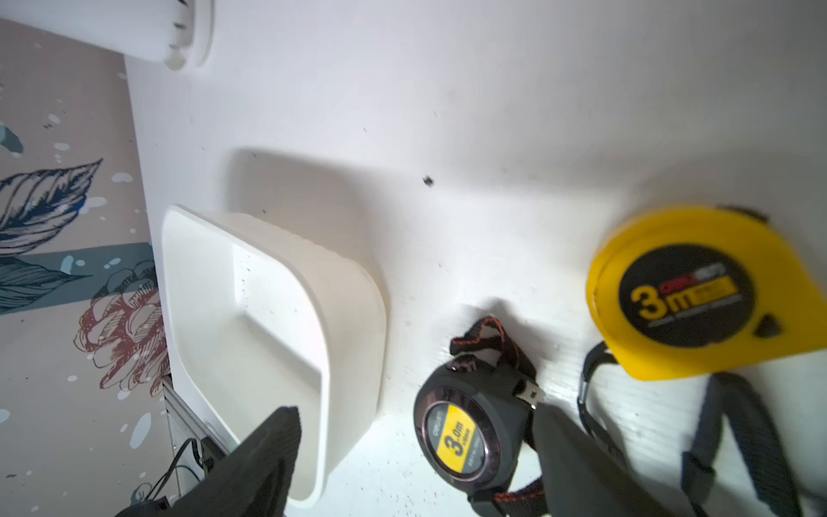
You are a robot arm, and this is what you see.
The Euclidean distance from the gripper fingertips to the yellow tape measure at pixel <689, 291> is 0.100 metres.
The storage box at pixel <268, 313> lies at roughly 0.299 metres from the camera.
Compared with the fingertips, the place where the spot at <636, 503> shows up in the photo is lower.
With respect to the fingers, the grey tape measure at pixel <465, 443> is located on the right.
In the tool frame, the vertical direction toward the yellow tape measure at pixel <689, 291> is up.
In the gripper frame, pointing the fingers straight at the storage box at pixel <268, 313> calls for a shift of 0.152 metres left and 0.095 metres down.
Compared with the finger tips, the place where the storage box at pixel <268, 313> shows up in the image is higher.
